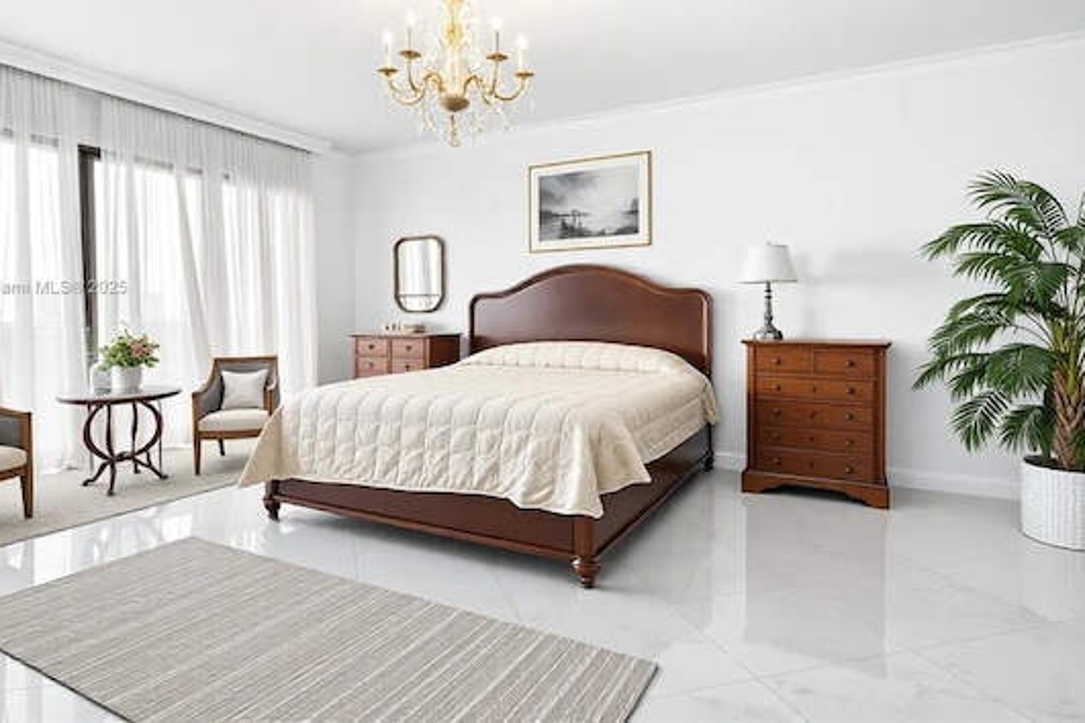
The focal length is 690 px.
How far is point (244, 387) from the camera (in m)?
4.938
